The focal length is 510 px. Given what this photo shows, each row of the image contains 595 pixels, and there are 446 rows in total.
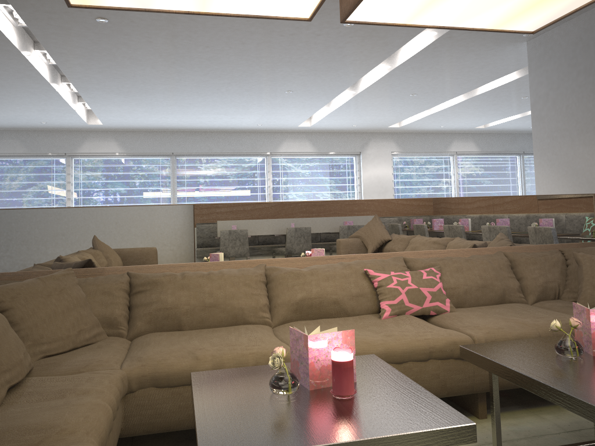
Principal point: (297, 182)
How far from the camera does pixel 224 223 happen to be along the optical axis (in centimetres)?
286

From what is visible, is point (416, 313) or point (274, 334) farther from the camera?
point (416, 313)

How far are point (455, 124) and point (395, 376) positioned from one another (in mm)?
8424

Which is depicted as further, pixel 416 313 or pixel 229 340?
pixel 416 313

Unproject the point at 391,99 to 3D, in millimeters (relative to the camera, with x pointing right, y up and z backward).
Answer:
(1314, 1163, -7147)

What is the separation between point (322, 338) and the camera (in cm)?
153

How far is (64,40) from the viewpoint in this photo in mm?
4452

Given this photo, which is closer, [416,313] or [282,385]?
[282,385]

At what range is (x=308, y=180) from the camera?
9.86 meters

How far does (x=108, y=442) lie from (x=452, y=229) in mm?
2303

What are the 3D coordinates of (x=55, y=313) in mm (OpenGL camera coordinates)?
(-995, -538, -2111)

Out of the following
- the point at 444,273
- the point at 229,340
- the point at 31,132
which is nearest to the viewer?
the point at 229,340

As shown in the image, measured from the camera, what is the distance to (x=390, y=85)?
639cm

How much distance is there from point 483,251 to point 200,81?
387cm

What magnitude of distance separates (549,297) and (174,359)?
2110mm

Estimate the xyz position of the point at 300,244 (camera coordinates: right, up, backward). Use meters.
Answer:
(0.02, -0.36, -2.95)

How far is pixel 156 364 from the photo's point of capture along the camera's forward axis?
1950 millimetres

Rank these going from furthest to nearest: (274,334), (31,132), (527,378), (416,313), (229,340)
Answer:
1. (31,132)
2. (416,313)
3. (274,334)
4. (229,340)
5. (527,378)

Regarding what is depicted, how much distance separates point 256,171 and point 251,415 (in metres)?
8.37

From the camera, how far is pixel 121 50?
187 inches

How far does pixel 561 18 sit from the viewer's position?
2654 millimetres

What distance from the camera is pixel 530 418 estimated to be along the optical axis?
7.40 feet

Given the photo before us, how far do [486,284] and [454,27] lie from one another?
1403 mm
